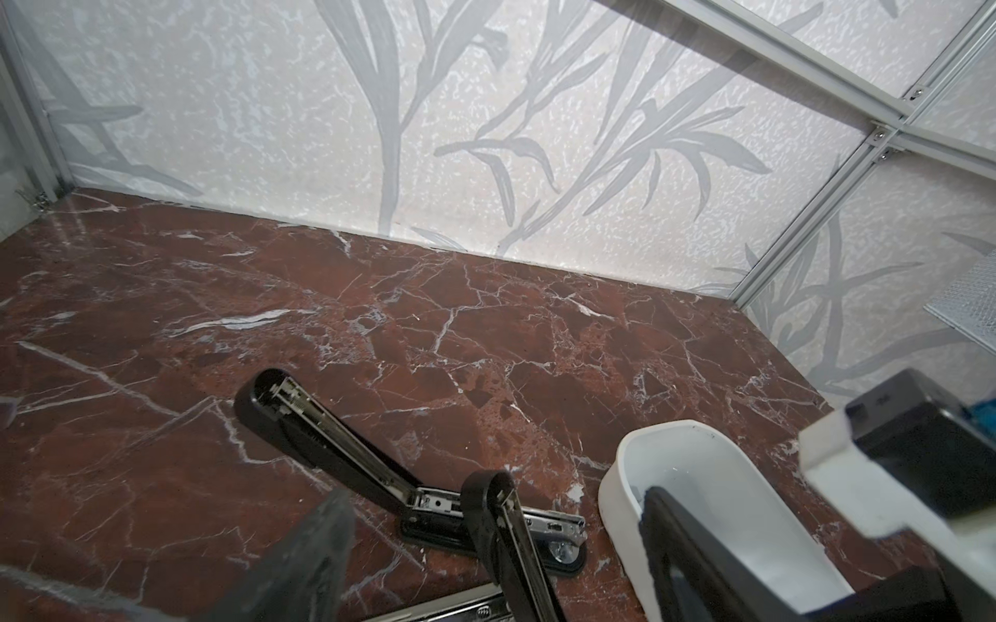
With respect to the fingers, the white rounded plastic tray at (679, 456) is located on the right.
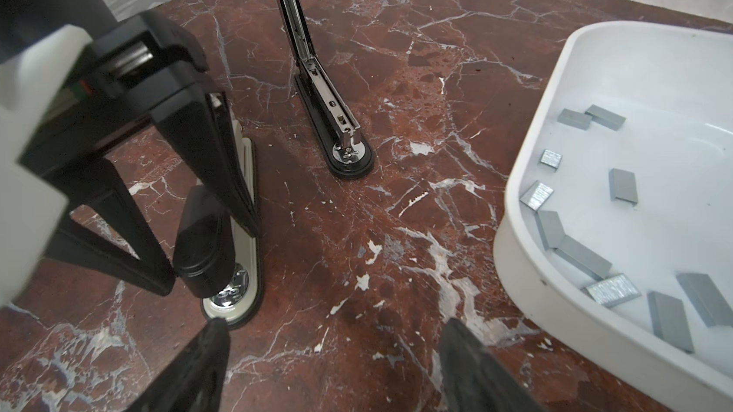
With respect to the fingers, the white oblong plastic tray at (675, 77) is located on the right.
